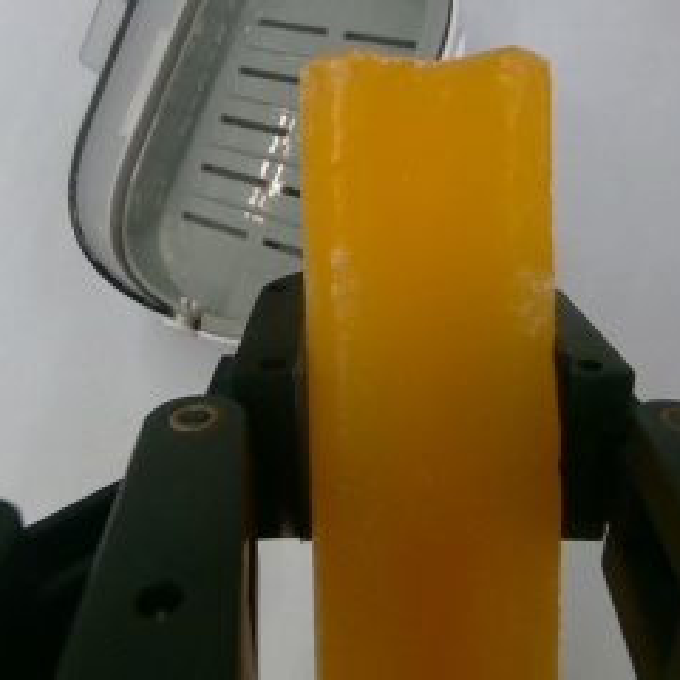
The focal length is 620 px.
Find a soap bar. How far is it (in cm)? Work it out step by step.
Pixel: (429, 284)
Opposite edges: (306, 369), (550, 363)
Size in pixels = √((550 − 306)² + (369 − 363)²) = 244 px
Actual size ≈ 3.2 cm
Distance from the camera = focal length × actual size ÷ size in pixels = 620 × 3.2 ÷ 244 = 8.1 cm
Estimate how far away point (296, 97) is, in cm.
18.7
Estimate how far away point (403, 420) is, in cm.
8.0
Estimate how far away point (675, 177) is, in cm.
20.5
